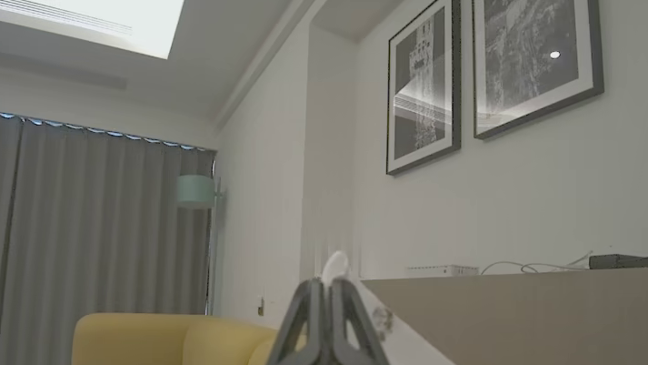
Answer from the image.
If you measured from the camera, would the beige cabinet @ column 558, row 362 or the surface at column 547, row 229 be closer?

The beige cabinet @ column 558, row 362, by the look of it.

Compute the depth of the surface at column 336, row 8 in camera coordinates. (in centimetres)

It's 218.0 centimetres away.

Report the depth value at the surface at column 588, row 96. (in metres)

1.152 metres from the camera.

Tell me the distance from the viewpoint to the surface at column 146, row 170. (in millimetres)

Looks like 3676 millimetres.

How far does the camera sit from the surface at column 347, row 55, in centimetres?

235.6 centimetres, roughly.

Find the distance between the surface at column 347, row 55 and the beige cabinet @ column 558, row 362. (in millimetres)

~1853 millimetres

